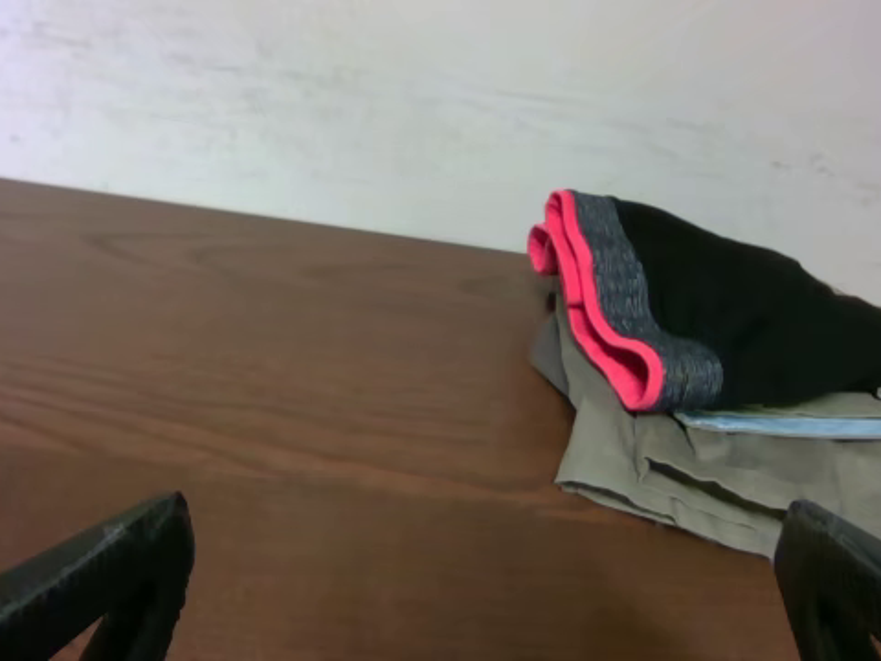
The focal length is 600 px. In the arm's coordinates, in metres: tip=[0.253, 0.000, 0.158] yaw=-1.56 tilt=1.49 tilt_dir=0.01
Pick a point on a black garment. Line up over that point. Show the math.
Black garment: pixel (802, 340)
Going straight down, the gripper lands: below the picture
Offset right in the picture ≈ 0.209 m
Offset up in the picture ≈ 0.261 m
Picture right, in the arm's axes = (cos(yaw), sin(yaw)) = (cos(-1.56), sin(-1.56)) = (0.011, -1.000)
Picture up, in the arm's axes = (-sin(yaw), cos(yaw)) = (1.000, 0.011)
Move = offset right × picture right + offset up × picture up = 0.209 × (0.011, -1.000) + 0.261 × (1.000, 0.011) = (0.263, -0.206) m
Target = tip + move = (0.253, 0.000) + (0.263, -0.206) = (0.516, -0.206) m
Length of the move = √(0.263² + (-0.206)²) = 0.334 m
Lined up before moving (within 0.02 m)? 0.334 ≥ 0.02, so no
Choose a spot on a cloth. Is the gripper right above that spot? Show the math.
Cloth: pixel (713, 329)
Going straight down, the gripper lands: below the picture
Offset right in the picture ≈ 0.150 m
Offset up in the picture ≈ 0.262 m
Picture right, in the arm's axes = (cos(yaw), sin(yaw)) = (cos(-1.56), sin(-1.56)) = (0.011, -1.000)
Picture up, in the arm's axes = (-sin(yaw), cos(yaw)) = (1.000, 0.011)
Move = offset right × picture right + offset up × picture up = 0.150 × (0.011, -1.000) + 0.262 × (1.000, 0.011) = (0.264, -0.147) m
Target = tip + move = (0.253, 0.000) + (0.264, -0.147) = (0.517, -0.147) m
Length of the move = √(0.264² + (-0.147)²) = 0.302 m
Lined up (within 0.02 m)? 0.302 ≥ 0.02, so no
